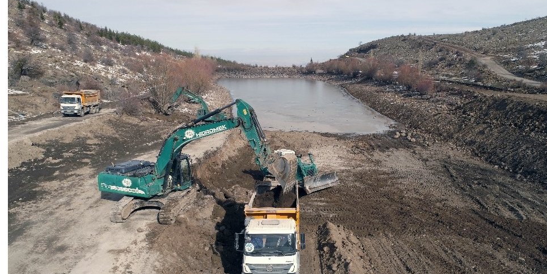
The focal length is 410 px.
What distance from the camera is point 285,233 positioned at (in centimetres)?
1150

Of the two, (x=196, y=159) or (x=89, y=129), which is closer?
(x=196, y=159)

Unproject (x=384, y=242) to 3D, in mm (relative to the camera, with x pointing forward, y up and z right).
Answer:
(14903, -3907, 4118)

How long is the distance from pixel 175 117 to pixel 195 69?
15.5 m

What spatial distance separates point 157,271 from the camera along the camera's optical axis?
12.2 meters

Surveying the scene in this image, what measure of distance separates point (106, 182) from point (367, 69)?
67.1 m

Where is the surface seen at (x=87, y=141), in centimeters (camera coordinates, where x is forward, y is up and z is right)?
(2788, -32, -1243)

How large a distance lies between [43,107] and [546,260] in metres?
38.7

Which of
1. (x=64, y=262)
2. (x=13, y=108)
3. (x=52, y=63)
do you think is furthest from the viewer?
(x=52, y=63)

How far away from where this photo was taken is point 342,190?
20.3 m

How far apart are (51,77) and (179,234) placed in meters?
39.9

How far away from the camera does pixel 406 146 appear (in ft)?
97.3

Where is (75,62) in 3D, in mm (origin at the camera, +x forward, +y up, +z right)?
(54189, 9534, -25586)

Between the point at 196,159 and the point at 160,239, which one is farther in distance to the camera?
the point at 196,159

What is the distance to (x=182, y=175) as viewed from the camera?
57.7 ft

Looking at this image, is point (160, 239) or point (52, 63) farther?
point (52, 63)

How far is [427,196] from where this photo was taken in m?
19.5

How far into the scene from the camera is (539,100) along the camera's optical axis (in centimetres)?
3140

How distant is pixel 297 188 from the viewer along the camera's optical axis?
14.9 meters

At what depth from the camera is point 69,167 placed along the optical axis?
22.5 meters

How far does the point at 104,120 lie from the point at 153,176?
19.1 m

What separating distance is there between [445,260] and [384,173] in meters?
9.92

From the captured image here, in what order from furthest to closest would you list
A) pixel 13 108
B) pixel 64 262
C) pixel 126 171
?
1. pixel 13 108
2. pixel 126 171
3. pixel 64 262
